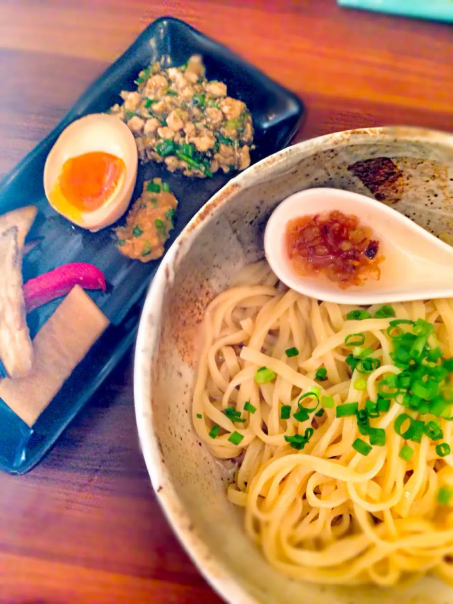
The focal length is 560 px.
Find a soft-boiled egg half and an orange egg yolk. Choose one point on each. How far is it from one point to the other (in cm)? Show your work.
Soft-boiled egg half: at (92, 171), depth ≈ 26.1 cm
Orange egg yolk: at (88, 181), depth ≈ 26.0 cm
Gap across the image ≈ 0.5 cm
Depth gap = 26.1 - 26.0 = 0.1 cm
Distance = sqrt(gap across the image^2 + depth gap^2) = sqrt(0.5^2 + 0.1^2) = 0.5 cm
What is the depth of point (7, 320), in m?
0.249
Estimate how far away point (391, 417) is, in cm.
21.6
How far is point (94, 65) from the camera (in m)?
0.263
